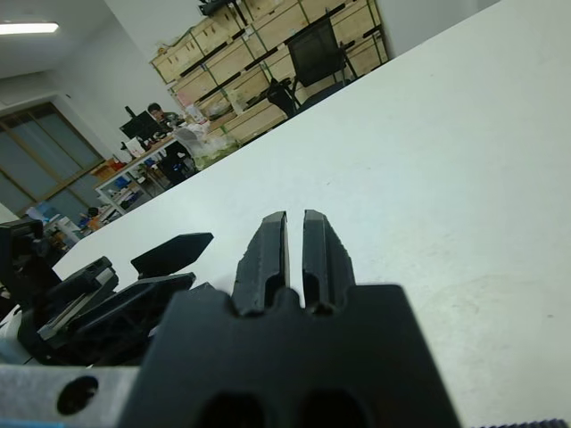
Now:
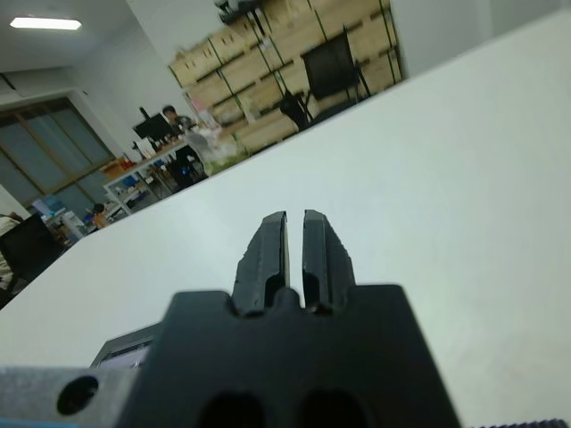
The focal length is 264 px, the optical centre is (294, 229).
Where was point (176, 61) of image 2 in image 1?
[158, 56]
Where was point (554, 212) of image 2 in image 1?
[526, 176]
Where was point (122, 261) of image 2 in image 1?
[121, 259]
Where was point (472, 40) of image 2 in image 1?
[456, 15]
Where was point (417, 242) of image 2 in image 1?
[399, 215]
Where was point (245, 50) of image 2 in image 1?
[228, 40]
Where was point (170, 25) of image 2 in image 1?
[149, 19]
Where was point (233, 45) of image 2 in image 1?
[215, 37]
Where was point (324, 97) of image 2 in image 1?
[310, 83]
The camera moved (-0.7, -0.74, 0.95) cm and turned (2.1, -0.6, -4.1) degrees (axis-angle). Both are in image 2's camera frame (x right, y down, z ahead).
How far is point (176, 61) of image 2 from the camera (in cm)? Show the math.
Same point in image 1: (158, 56)
Lens distortion: small
Corrected for the turn = (158, 56) rotated by (-2.1, 0.6, 4.1) degrees = (177, 61)
Disparity in x = 177 - 176 = 1 px, too small to triangulate
Depth by eye ~ 284.2 cm
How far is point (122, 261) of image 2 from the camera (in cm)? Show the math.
Same point in image 1: (121, 259)
Lens distortion: small
Corrected for the turn = (121, 259) rotated by (-2.1, 0.6, 4.1) degrees = (122, 256)
Disparity in y = 256 - 261 = -5 px, too small to triangulate
Depth by eye ~ 48.5 cm
